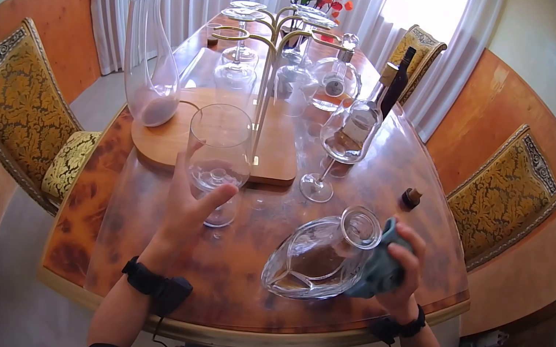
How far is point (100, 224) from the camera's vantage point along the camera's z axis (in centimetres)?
31.6

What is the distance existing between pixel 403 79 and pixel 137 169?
785mm

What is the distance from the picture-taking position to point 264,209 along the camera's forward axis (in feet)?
1.40

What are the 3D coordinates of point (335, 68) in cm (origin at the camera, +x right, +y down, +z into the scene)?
(16.9, -30.2, 58.5)

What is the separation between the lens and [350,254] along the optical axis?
233 millimetres

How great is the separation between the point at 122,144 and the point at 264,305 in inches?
18.15

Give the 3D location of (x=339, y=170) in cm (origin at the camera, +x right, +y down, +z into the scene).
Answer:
(14.7, -0.6, 52.8)

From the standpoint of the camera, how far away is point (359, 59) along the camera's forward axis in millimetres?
1178

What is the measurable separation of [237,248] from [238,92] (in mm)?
399

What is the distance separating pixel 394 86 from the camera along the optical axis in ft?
2.03

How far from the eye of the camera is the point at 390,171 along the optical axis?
580 millimetres

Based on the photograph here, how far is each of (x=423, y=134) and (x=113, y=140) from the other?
2640mm

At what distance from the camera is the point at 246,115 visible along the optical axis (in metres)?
0.53

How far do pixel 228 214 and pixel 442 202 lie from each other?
0.62 meters

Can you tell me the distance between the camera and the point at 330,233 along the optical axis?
0.816 feet

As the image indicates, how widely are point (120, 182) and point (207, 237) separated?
0.748 ft

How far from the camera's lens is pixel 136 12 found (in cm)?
145.4

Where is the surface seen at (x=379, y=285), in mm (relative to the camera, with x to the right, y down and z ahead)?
(126, 135, 230)
